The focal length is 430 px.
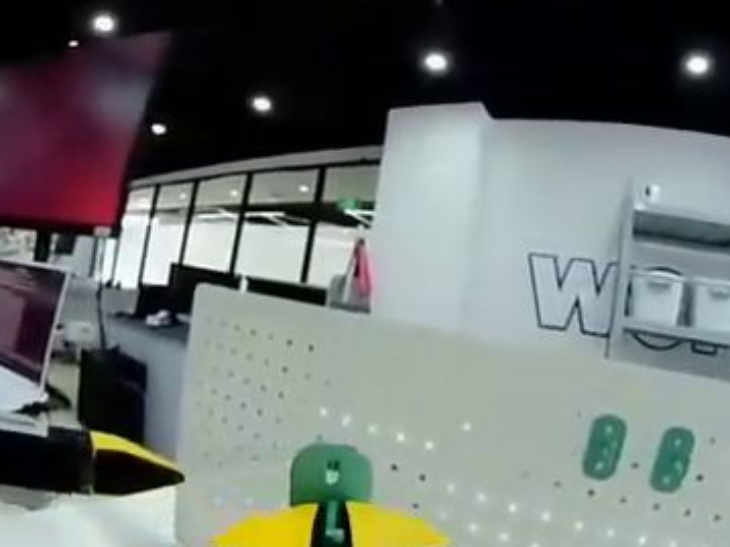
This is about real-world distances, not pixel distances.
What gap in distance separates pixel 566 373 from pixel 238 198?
5007 mm

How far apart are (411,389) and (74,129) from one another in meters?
0.657

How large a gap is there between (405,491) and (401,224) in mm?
2593

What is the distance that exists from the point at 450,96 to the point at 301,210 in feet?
6.355

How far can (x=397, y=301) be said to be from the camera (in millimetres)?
2769

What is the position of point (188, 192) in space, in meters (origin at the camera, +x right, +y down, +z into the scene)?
(-2.377, -1.139, 5.435)

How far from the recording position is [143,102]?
565mm

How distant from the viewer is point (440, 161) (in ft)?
9.065

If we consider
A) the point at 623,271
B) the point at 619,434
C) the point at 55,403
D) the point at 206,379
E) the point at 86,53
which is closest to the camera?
the point at 619,434

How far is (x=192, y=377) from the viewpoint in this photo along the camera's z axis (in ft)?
1.551

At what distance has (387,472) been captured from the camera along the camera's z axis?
0.322m

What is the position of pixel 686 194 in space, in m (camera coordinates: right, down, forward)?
(2.013, -0.534, 2.109)

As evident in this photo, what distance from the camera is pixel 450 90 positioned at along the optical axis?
10.106ft

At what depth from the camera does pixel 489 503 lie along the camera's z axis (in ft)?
0.899

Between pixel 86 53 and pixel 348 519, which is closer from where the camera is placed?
pixel 348 519

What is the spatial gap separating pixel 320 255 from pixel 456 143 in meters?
1.849

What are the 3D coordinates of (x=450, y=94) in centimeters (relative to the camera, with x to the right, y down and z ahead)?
(67.3, -138.8, 309.1)

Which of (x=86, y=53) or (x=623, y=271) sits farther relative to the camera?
(x=623, y=271)

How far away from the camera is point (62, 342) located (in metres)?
3.685

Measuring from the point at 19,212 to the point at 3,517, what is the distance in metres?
0.498

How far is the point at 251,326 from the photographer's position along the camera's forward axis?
42.6 centimetres

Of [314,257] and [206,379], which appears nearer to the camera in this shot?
[206,379]

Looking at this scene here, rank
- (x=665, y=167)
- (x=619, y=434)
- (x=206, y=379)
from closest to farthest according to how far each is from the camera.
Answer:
(x=619, y=434) → (x=206, y=379) → (x=665, y=167)
